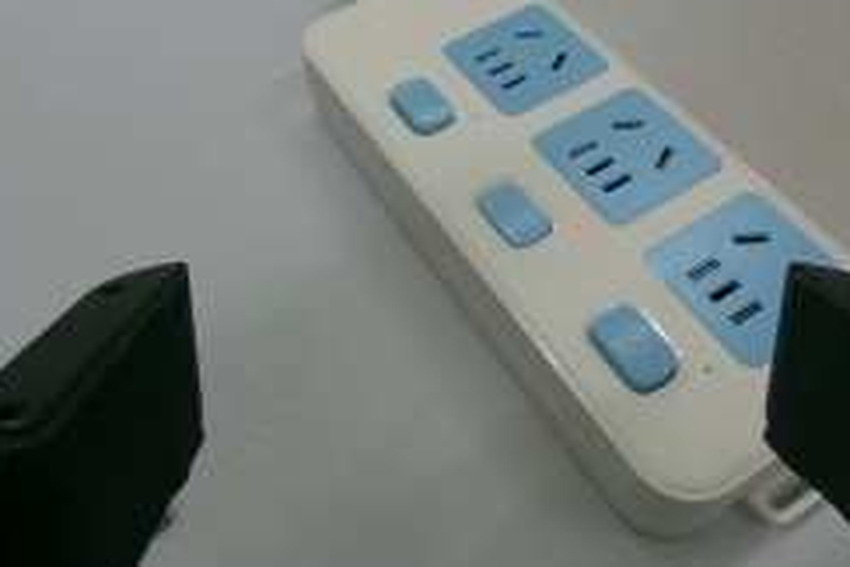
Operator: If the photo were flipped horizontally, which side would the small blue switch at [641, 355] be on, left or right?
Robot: left
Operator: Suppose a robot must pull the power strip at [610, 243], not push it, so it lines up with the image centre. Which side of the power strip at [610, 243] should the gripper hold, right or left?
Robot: left
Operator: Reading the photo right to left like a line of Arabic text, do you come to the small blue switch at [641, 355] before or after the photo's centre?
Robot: before
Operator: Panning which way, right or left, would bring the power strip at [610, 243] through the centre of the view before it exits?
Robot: right
